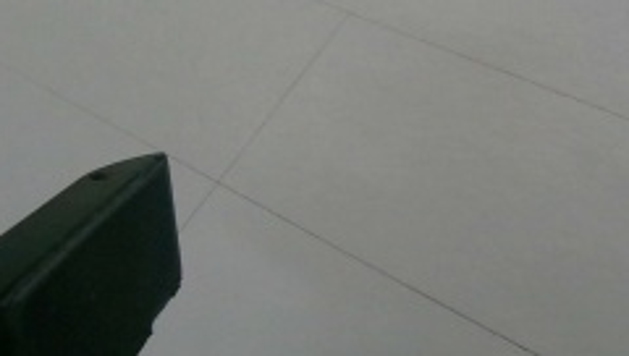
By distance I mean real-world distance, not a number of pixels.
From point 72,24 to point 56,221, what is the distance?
0.23 metres

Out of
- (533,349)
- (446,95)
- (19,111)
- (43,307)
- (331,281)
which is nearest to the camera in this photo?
(43,307)

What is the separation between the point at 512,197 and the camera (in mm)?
193

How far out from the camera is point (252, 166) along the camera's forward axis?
0.22 meters

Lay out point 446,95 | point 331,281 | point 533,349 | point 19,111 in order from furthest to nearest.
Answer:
1. point 19,111
2. point 446,95
3. point 331,281
4. point 533,349

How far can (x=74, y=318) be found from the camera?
7.2 cm

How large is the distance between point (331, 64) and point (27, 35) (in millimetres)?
145

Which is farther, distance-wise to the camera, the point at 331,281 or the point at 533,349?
the point at 331,281

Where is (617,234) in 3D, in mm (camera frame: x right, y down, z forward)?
(101, 19, 179)

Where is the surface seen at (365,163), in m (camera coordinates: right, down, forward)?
(0.020, -0.005, 0.212)

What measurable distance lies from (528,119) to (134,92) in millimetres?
161

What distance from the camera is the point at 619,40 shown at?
8.32 inches

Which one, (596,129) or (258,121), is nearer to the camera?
(596,129)

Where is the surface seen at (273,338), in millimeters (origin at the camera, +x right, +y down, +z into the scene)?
(-12, 52, 191)

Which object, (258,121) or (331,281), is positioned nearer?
(331,281)

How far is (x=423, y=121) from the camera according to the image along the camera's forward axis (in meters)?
0.21

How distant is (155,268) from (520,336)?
0.13 meters

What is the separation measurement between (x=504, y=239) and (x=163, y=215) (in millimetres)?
130

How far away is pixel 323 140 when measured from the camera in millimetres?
220

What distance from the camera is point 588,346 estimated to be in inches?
6.57

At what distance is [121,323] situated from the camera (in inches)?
3.21

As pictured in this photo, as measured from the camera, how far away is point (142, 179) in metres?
0.09

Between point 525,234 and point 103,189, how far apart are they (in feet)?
0.47
